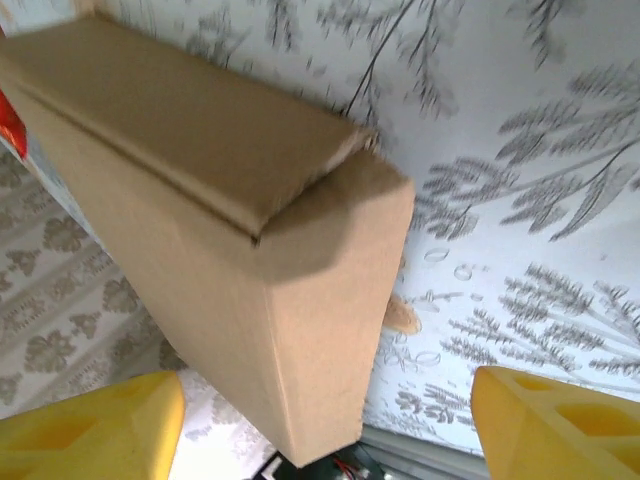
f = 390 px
For the hand to aim right at the cardboard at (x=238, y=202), up or down according to its camera?
up

What side-to-side motion aligns the claw with the cardboard, in centimeters?
left 2.2

